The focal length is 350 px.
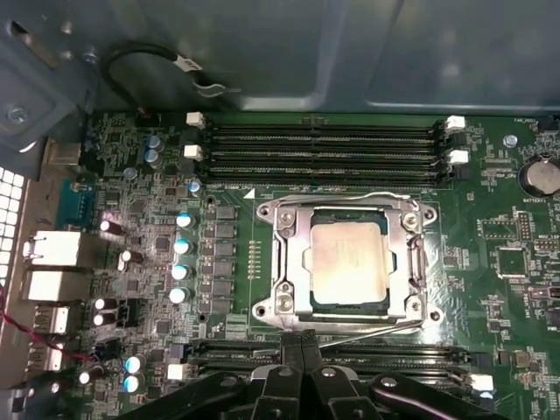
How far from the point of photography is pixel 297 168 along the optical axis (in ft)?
0.67

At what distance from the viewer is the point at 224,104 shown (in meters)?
0.21

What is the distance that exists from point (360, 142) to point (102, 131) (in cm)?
15.8

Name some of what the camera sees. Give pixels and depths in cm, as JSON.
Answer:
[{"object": "cpu cover", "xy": [285, 262], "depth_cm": 18.9}]

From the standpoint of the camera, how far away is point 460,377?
170mm

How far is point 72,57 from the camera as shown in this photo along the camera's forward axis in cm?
15.7

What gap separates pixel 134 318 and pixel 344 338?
0.372 feet

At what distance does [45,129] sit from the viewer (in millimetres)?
162

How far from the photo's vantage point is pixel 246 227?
0.652 feet

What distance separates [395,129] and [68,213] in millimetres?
194

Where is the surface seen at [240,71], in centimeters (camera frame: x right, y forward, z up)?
(-2.0, 18.1, 7.4)

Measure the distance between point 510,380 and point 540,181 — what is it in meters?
0.11

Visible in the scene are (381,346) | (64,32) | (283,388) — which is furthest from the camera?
(381,346)

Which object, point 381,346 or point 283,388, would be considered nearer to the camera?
point 283,388

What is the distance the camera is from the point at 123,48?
158 mm

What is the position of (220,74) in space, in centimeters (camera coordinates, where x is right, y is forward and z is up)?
(-3.1, 18.4, 7.4)

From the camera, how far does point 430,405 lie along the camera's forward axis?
96 mm

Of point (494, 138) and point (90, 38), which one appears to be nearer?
point (90, 38)
